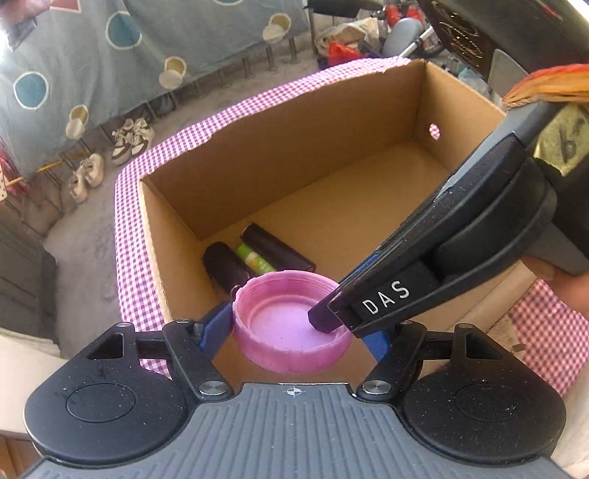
The surface at (181, 312) sits 14.7 centimetres from the camera.
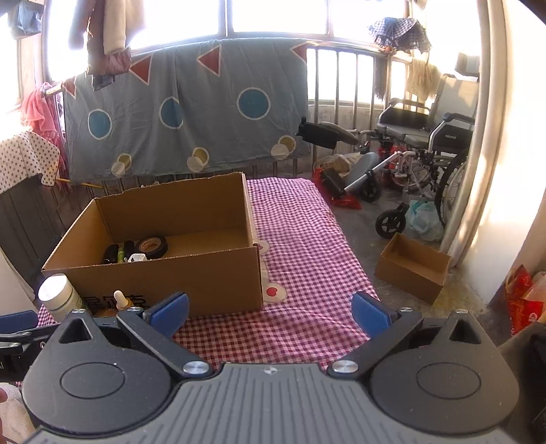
The surface at (401, 177) sits 99.4 centimetres from the camera.
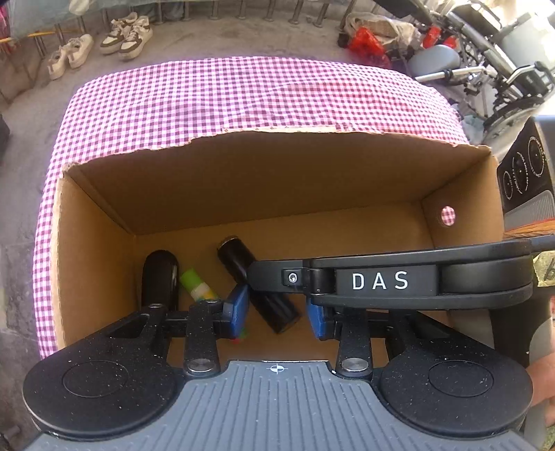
The surface at (116, 310) sits 12.5 centimetres from the camera.
